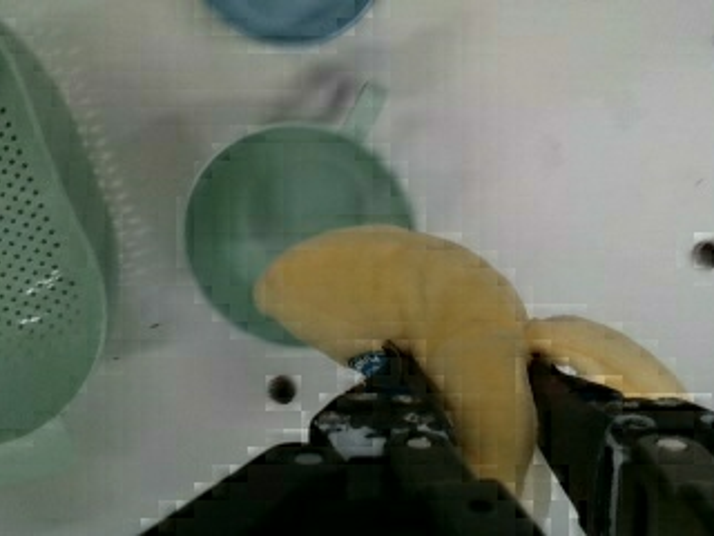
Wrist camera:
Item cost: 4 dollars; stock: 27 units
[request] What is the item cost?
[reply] The item cost is 4 dollars.
[request] Any idea how far the banana at column 425, row 295 is from the mug at column 273, row 228? No need to be exact. Tell me briefly.
[reply] 233 mm or so.
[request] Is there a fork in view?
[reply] No, there isn't.
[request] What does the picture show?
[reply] A black gripper holds a yellow banana over a white surface, near a green cup and a green strainer.
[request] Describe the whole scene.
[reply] A white surface with dark round holes is seen from above, with a green cup near the middle and a green perforated strainer at the left. A black gripper reaches in from the bottom with a yellow banana between its jaws, and another yellow piece shows to the right. Part of a round blue object is visible at the top.
